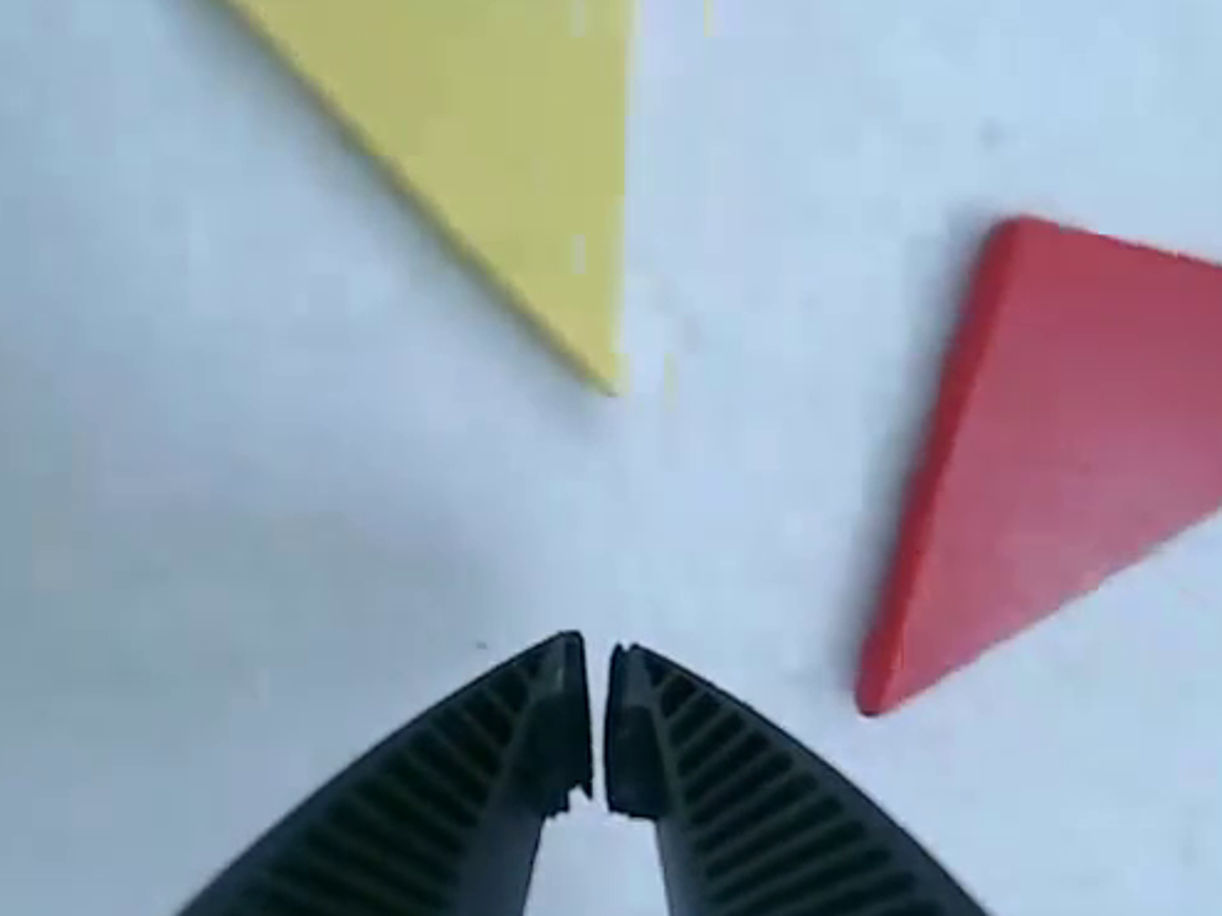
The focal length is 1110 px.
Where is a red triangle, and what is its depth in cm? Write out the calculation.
Pixel: (1119, 438)
Endpoints: (978, 252), (1157, 545)
Size in pixels = sqrt((1157 - 978)**2 + (545 - 252)**2) = 343 px
Actual size ~ 4.8 cm
Depth = focal length * actual size / size in pixels = 1110 * 4.8 / 343 = 15.5 cm
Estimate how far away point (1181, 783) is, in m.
0.169
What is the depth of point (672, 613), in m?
0.157
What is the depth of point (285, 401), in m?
0.147
